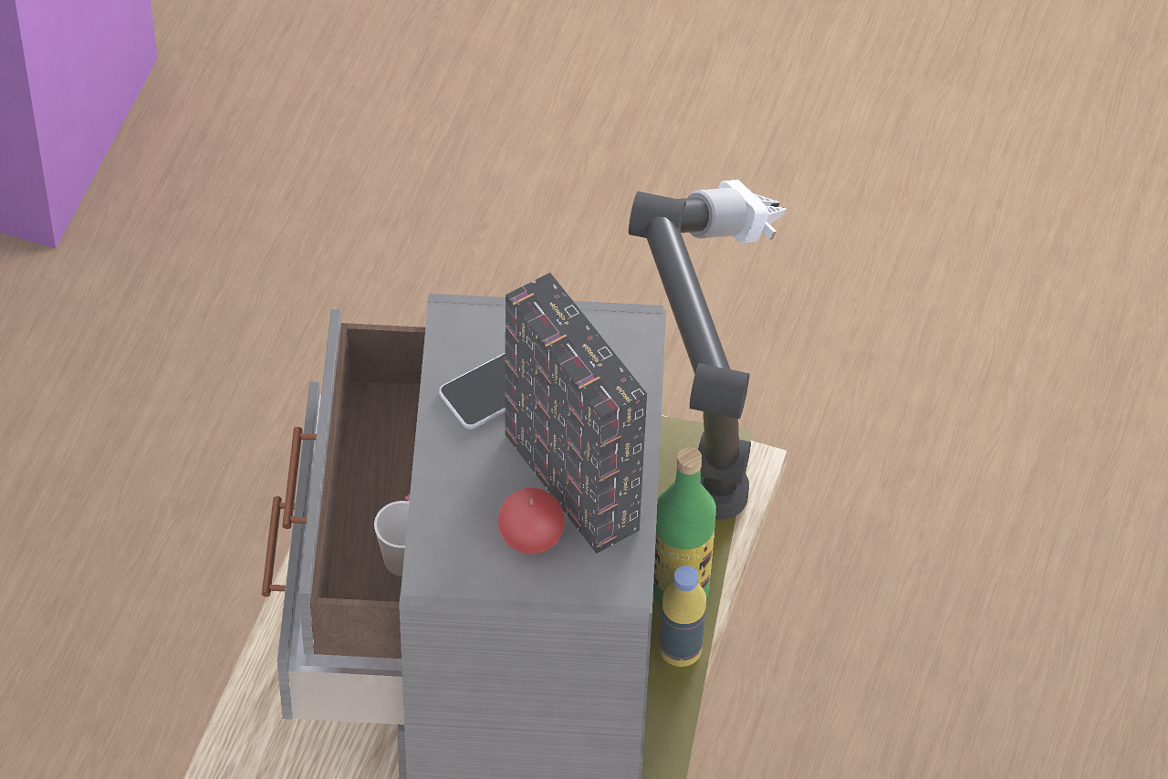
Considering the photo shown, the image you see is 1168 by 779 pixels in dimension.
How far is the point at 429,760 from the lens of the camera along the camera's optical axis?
4.411 meters

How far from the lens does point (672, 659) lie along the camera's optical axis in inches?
182.00

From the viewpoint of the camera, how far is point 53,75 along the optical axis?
228.78 inches

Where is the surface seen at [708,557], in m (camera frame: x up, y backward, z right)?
(-0.214, -4.606, 0.158)

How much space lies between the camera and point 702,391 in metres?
4.434

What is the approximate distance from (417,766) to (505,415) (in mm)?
487

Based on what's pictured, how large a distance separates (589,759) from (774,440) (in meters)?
1.548

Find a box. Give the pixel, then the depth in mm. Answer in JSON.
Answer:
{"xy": [574, 412], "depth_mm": 4016}

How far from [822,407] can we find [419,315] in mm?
684

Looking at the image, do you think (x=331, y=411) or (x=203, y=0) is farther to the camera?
(x=203, y=0)

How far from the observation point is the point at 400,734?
4402 mm

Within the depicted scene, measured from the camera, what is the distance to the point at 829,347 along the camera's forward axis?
19.598 feet

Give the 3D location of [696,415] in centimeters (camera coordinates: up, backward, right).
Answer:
(-4.2, -588.8, 18.3)

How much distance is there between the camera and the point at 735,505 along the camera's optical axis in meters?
4.742

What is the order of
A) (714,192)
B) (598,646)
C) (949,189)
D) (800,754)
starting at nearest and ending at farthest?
1. (598,646)
2. (714,192)
3. (800,754)
4. (949,189)

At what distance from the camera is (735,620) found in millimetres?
5662

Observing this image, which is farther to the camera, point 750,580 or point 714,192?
point 750,580

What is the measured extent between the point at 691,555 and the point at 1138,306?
1.698m
